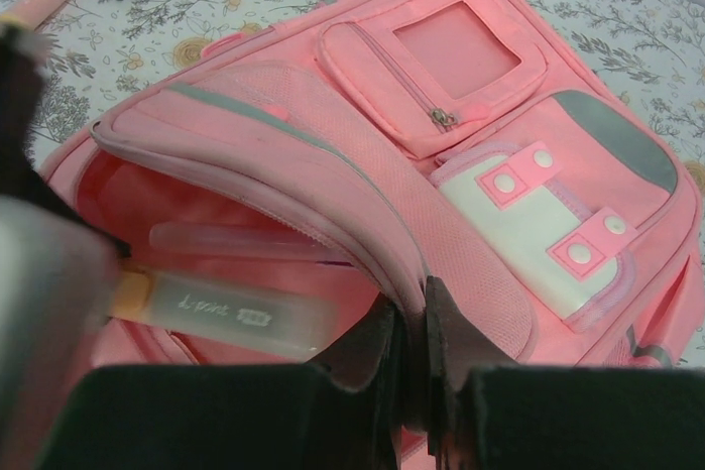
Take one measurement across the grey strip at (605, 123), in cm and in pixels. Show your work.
Real size ≈ 9.8 cm
Opposite edges: (566, 91), (676, 183)
Apparent size = sqrt((676 - 566)^2 + (183 - 91)^2) = 143 px
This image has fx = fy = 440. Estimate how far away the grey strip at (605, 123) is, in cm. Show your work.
Depth = focal length * real size / apparent size = 440 * 9.8 / 143 = 30.2 cm
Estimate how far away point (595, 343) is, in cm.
23.0
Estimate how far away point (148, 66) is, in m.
0.39
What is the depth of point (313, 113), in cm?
24.4
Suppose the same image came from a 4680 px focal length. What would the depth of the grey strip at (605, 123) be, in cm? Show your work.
Depth = focal length * real size / apparent size = 4680 * 9.8 / 143 = 320.7 cm
